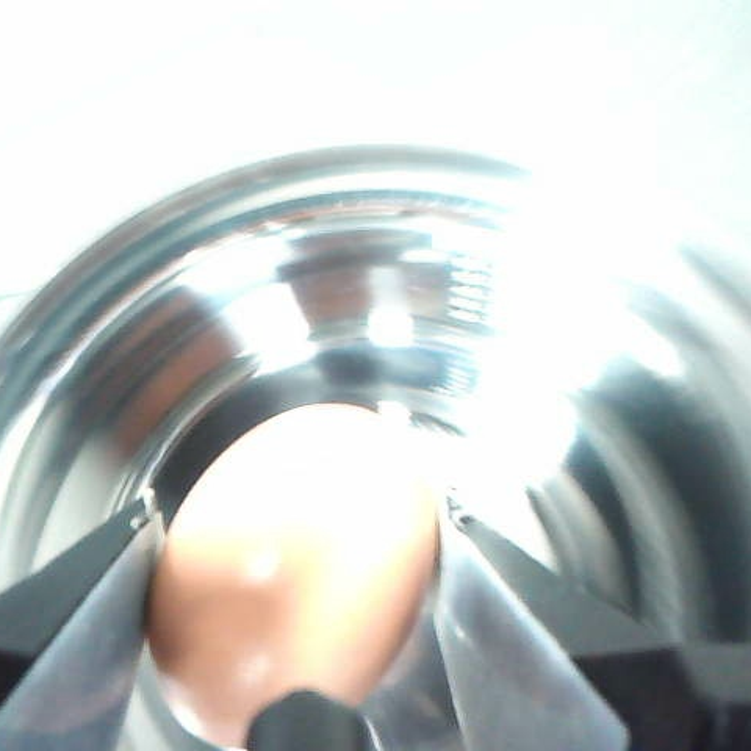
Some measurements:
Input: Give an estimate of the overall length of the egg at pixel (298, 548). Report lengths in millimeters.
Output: I'd say 58 mm.
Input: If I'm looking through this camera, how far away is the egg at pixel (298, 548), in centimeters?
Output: Close to 10.3 cm.
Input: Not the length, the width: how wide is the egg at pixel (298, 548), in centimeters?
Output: It measures about 4.1 cm.
